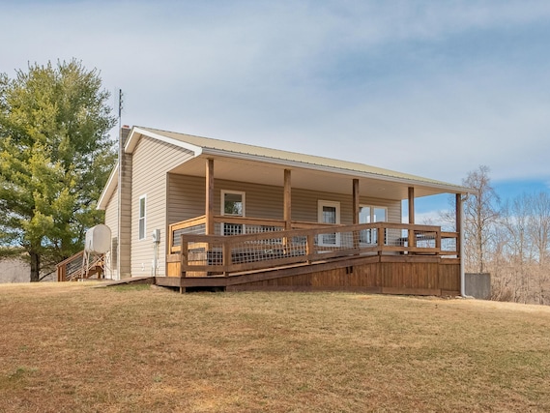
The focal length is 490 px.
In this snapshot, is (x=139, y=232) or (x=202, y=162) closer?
(x=202, y=162)

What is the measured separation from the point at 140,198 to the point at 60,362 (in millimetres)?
12238

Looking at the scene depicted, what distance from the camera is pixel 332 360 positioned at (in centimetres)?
597

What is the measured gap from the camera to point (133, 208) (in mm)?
17984

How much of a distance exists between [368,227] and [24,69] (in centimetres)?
2445

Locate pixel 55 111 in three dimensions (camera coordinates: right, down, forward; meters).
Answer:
(-11.83, -5.11, 26.38)

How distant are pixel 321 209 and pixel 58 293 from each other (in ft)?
33.3

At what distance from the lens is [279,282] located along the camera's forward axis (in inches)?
460

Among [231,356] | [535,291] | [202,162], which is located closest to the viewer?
[231,356]

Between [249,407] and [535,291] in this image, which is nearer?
[249,407]

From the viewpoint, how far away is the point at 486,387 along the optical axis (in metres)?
5.45

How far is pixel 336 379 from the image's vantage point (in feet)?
17.6

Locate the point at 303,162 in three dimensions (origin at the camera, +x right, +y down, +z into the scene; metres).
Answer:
(0.81, -1.22, 13.72)

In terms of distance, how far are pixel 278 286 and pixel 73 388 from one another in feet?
23.3

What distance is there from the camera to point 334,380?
5.32m

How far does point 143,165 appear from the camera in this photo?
17.1 meters

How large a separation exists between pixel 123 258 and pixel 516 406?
14.9 metres

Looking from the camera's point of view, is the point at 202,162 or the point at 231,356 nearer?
the point at 231,356

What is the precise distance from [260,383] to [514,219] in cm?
3413

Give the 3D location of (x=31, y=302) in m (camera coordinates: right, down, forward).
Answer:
(-4.58, 1.80, 9.19)

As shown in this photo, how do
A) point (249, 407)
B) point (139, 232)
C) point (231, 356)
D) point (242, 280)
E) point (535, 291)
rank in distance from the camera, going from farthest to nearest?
point (535, 291) → point (139, 232) → point (242, 280) → point (231, 356) → point (249, 407)

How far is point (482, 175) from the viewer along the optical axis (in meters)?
32.2

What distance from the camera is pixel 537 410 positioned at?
4945 mm
